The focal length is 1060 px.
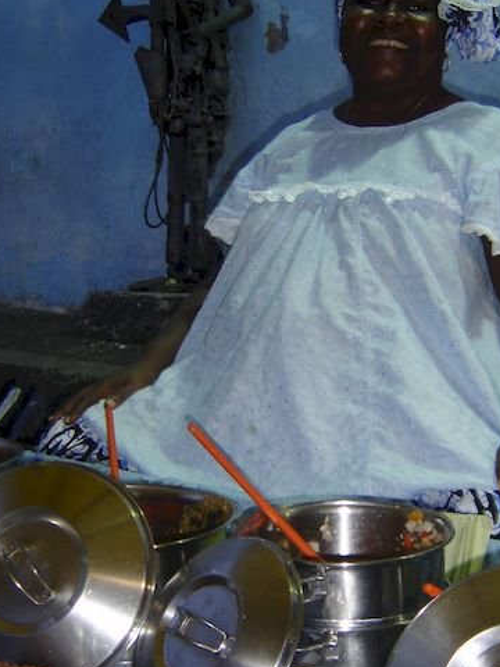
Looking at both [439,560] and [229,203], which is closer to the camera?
[439,560]

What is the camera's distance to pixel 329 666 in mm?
1428

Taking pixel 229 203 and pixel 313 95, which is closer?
pixel 229 203

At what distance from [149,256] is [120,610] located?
324 centimetres

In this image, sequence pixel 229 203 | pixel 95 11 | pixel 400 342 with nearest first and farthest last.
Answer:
pixel 400 342
pixel 229 203
pixel 95 11

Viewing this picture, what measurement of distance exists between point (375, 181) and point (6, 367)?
232 cm

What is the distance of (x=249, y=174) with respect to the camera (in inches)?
104

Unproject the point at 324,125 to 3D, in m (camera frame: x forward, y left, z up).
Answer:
(2.58, -0.18, 0.50)

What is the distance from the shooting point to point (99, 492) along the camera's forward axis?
5.20 feet

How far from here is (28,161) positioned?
5.21m

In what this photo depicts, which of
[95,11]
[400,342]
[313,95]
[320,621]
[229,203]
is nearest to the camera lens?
[320,621]

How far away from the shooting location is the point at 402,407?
2192 millimetres

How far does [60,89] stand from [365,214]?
3.07 metres

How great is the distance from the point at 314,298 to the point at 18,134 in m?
3.29

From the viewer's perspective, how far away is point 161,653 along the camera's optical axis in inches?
55.8

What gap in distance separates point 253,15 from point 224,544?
3176mm

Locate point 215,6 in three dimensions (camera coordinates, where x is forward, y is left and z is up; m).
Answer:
(4.12, 0.13, 1.24)

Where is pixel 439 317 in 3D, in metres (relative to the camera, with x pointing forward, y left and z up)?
(2.25, -0.40, 0.03)

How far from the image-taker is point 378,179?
7.70 ft

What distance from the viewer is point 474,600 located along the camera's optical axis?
121 cm

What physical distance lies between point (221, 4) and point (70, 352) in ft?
4.78

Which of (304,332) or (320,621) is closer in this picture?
(320,621)

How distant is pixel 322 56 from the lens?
13.2 feet
